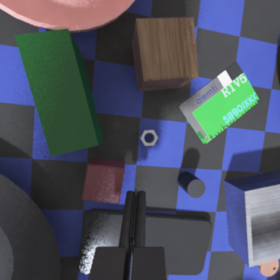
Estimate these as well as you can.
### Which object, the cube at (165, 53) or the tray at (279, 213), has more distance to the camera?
tray

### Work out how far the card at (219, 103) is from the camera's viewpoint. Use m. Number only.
0.188

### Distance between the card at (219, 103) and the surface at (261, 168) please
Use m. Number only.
0.099

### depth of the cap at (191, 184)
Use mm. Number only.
163

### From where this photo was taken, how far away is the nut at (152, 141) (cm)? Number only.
17.7

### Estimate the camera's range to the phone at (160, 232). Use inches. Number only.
7.3

